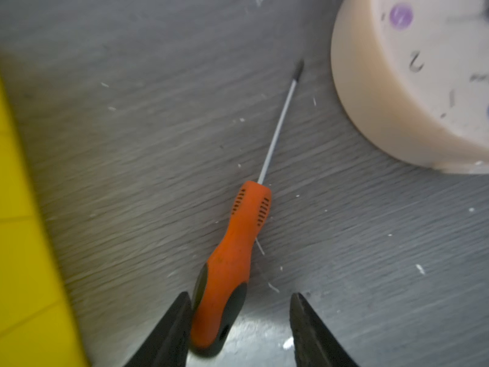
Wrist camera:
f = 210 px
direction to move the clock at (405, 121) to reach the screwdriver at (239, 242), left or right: left
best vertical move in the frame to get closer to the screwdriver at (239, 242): up
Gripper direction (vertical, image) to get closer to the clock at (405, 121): up.
